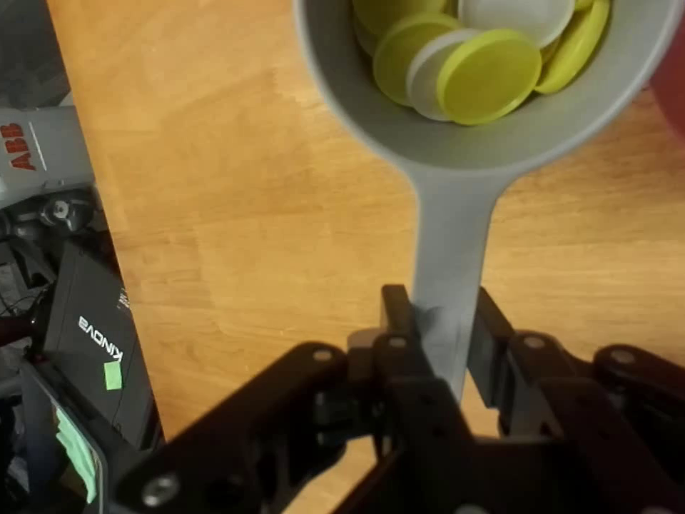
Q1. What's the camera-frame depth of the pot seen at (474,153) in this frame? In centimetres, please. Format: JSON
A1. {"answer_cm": 13.4}

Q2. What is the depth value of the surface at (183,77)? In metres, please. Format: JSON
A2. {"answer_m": 0.404}

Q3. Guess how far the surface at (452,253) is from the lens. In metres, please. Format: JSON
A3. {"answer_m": 0.140}

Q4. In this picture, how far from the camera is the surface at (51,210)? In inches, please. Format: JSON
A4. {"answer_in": 69.4}

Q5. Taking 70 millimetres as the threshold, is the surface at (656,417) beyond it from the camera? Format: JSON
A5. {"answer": true}

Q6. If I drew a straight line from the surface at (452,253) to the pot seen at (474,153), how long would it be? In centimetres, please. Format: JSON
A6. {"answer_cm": 2.7}

